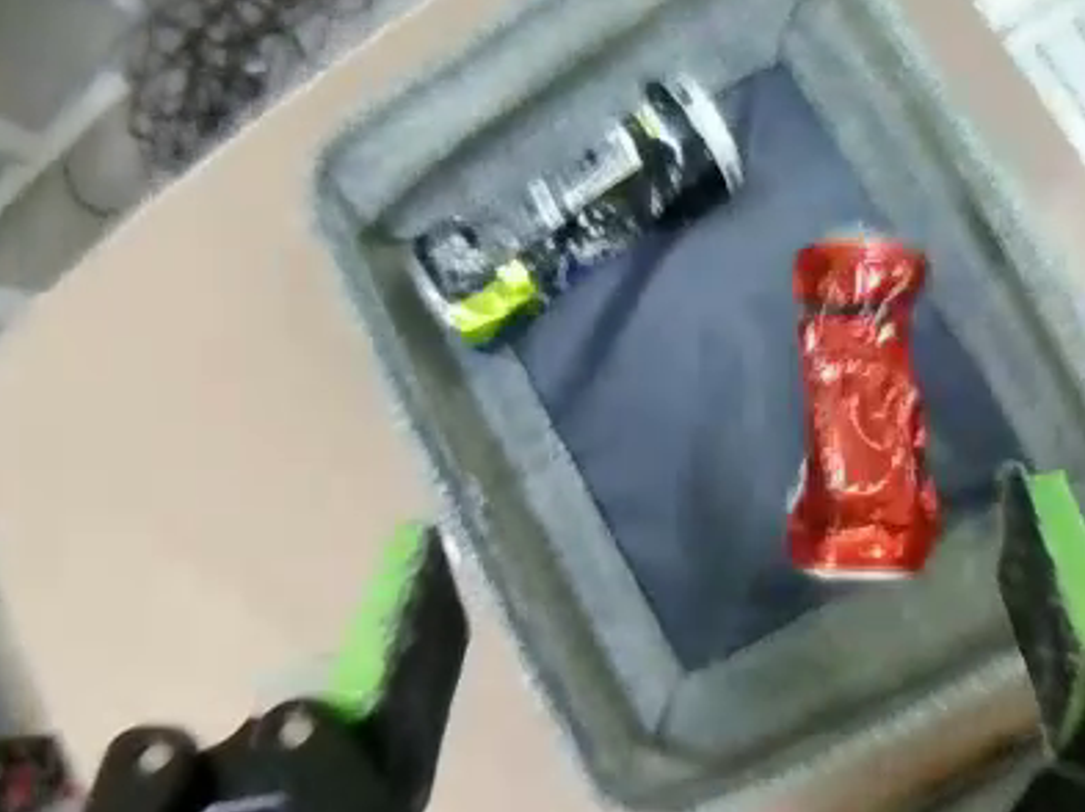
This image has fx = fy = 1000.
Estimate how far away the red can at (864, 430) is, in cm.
35.4
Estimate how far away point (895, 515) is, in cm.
33.2
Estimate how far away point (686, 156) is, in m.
0.380
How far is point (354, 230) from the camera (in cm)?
37.7
